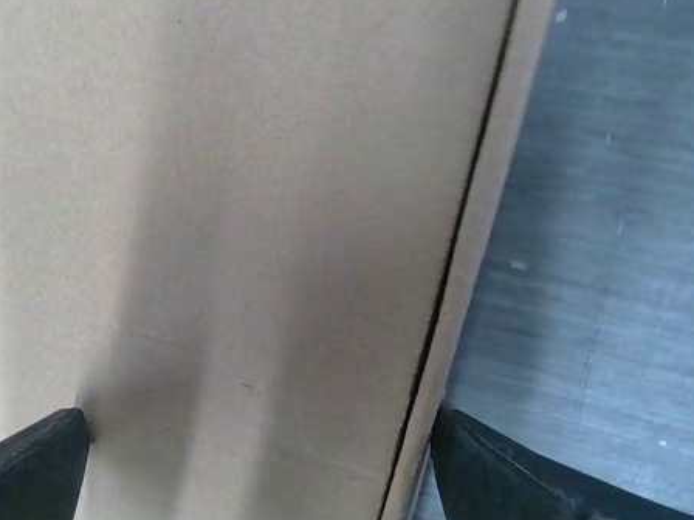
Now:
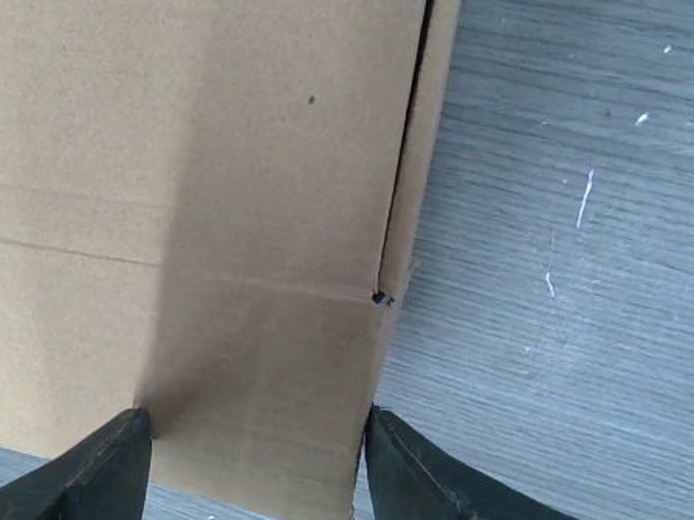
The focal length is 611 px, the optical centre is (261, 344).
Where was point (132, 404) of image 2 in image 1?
moved
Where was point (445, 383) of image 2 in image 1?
out of view
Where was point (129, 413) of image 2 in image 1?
on the gripper
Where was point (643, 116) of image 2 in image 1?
out of view
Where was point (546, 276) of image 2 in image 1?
out of view
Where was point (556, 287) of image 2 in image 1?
out of view
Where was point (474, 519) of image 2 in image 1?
on the gripper
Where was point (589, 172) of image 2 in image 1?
out of view
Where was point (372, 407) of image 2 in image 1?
on the gripper
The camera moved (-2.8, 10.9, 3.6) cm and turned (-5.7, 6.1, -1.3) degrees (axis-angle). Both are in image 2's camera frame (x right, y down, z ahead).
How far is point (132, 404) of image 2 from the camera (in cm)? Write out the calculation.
Same point in image 1: it moved, so can't triangulate
Depth ≈ 14.7 cm
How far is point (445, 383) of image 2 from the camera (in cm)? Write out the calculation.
Same point in image 1: out of view, so can't triangulate
Depth ≈ 20.8 cm
